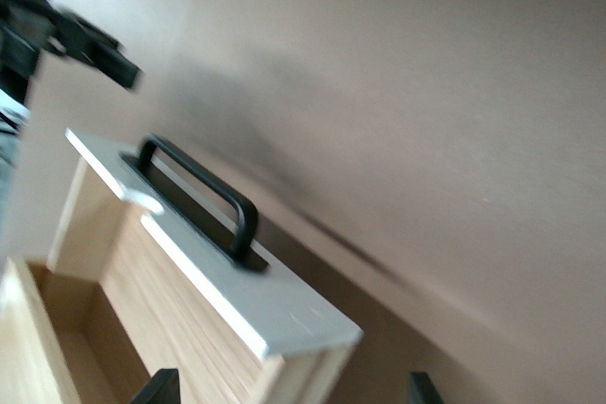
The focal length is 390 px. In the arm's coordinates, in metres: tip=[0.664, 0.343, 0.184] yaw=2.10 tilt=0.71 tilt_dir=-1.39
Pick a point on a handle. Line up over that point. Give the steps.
Handle: at (238, 249)
Going straight down, the gripper lands at: (450, 331)
Offset right in the image ~ -0.093 m
Offset up in the image ~ 0.063 m
Image right, in the arm's axes = (cos(yaw), sin(yaw)) = (cos(2.10), sin(2.10)) = (-0.505, 0.863)
Image up, in the arm's axes = (-sin(yaw), cos(yaw)) = (-0.863, -0.505)
Move = offset right * image right + offset up * image up = -0.093 * (-0.505, 0.863) + 0.063 * (-0.863, -0.505) = (-0.007, -0.112) m
Target = tip + move = (0.664, 0.343) + (-0.007, -0.112) = (0.657, 0.231) m
Length of the move = sqrt((-0.007)**2 + (-0.112)**2) = 0.112 m
Lined up already (within 0.02 m)? 0.112 >= 0.02, so no
